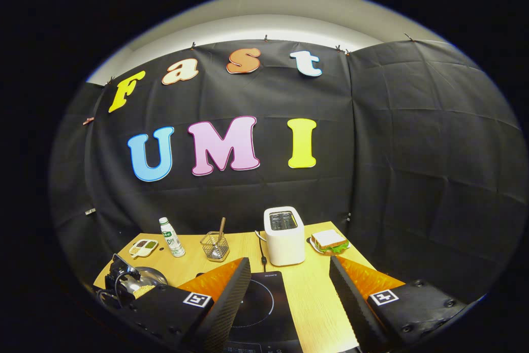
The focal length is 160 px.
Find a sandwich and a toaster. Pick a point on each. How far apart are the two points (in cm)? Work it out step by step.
Sandwich: at (330, 242), depth ≈ 53.5 cm
Toaster: at (282, 220), depth ≈ 54.7 cm
Gap in the image plane ≈ 19.3 cm
Depth gap = 54.7 − 53.5 = 1.2 cm
Distance = √(gap in the image plane² + depth gap²) = √(19.3² + 1.2²) = 19.3 cm
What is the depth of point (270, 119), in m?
0.803
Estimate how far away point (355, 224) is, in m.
1.006
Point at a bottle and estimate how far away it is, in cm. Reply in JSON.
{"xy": [176, 248], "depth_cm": 51.5}
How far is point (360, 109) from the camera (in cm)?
86.7
